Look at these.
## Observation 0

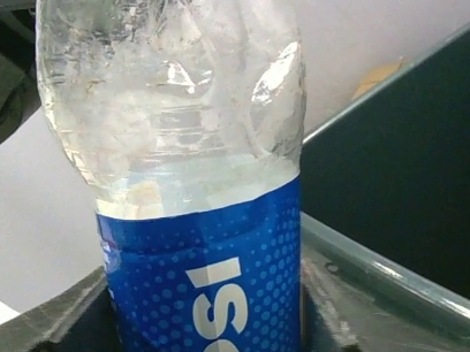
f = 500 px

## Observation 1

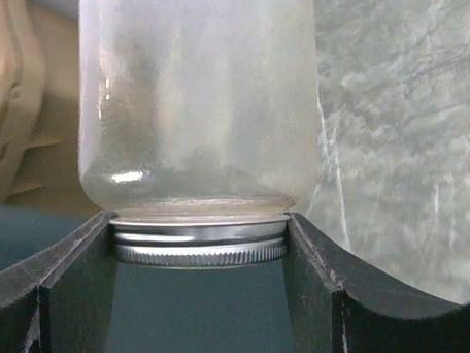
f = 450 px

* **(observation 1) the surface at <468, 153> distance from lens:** 251 mm
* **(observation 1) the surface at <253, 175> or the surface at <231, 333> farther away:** The surface at <231, 333>
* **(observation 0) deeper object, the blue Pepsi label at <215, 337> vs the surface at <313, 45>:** The surface at <313, 45>
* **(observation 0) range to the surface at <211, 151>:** 103 mm
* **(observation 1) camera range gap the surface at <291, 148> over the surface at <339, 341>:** 49 mm
